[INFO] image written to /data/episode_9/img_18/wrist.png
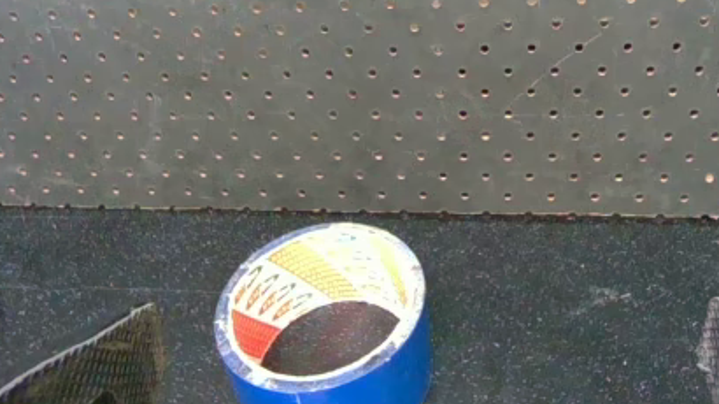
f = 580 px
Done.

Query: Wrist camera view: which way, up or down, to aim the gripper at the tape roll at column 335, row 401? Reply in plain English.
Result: Head down to aim at the tape roll at column 335, row 401.
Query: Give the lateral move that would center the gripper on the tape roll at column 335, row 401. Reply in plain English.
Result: Probably 3.7cm to the left.
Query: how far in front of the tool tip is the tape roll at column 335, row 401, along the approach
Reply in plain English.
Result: Estimated 6.4cm.
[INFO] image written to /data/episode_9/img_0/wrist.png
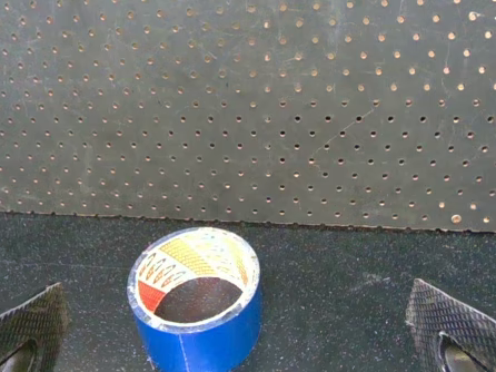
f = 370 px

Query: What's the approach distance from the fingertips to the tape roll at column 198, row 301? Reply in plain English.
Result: Something like 12.5cm.
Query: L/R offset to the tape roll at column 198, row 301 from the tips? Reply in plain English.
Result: Maybe 3.3cm to the left.
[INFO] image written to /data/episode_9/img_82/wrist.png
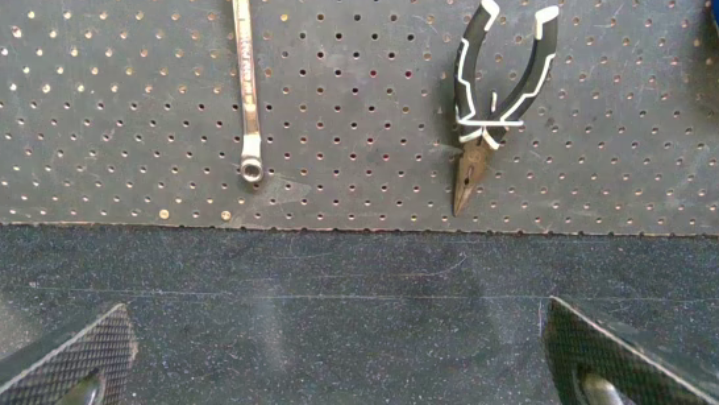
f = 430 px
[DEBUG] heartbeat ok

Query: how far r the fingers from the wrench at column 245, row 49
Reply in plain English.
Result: Around 25.0cm, I'd say.
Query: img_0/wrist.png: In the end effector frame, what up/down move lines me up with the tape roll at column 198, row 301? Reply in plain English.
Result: 14.2cm down relative to the gripper axis.
